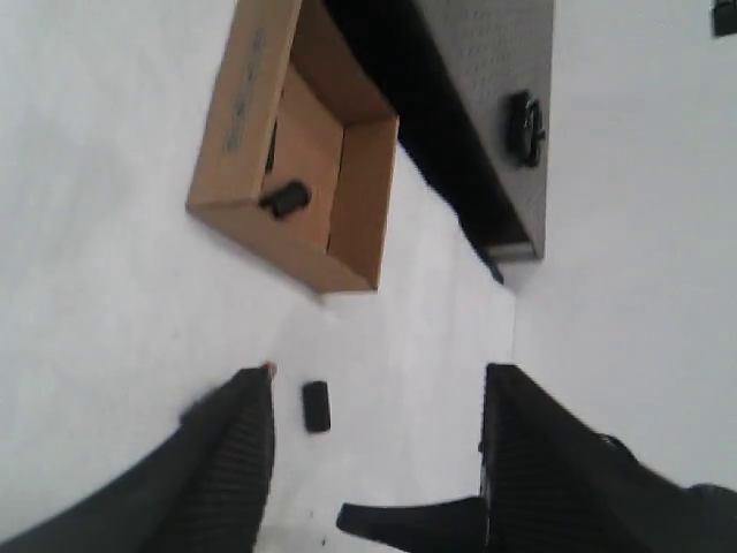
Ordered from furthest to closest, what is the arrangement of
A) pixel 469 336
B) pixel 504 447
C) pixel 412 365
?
pixel 469 336 > pixel 412 365 > pixel 504 447

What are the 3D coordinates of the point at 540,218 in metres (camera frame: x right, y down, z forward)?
(0.284, -0.057, 0.946)

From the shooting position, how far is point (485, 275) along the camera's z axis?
2.832 ft

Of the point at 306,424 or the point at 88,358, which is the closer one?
the point at 88,358

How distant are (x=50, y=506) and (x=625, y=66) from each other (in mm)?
1082

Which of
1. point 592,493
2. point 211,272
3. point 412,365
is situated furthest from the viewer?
point 412,365

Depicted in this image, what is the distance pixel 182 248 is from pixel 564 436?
28.7 centimetres

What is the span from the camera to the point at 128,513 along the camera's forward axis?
6.8cm

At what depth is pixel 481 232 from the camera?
0.841m

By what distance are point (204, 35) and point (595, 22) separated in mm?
967

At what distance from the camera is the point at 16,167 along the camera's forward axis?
25.3 centimetres

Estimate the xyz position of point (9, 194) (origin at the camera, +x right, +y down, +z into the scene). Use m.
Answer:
(-0.156, -0.025, 0.250)

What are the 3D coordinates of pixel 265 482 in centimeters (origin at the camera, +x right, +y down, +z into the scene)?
(-2.0, 4.5, 11.1)

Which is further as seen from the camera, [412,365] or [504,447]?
[412,365]

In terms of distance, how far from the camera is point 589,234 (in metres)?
0.940

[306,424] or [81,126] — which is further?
[306,424]

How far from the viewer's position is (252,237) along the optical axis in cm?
36.2

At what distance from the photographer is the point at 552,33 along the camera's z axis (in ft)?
3.767

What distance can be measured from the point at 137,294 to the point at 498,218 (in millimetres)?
586

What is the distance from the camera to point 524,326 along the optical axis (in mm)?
932

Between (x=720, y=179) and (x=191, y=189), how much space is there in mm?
829

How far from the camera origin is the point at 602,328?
0.868 meters

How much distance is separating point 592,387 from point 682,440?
129 mm
